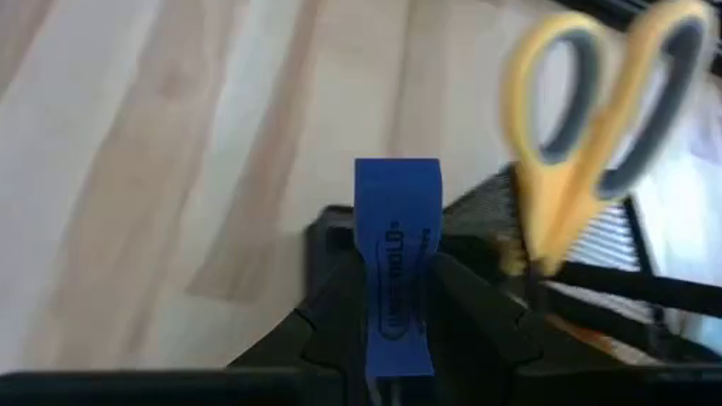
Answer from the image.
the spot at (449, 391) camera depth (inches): 3.4
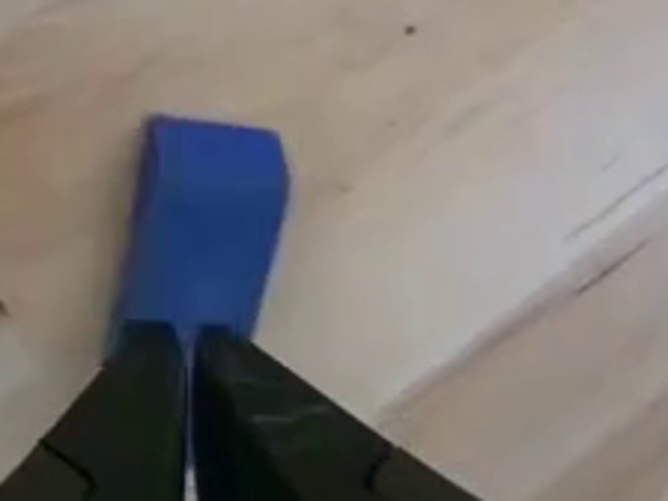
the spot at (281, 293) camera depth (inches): 5.8
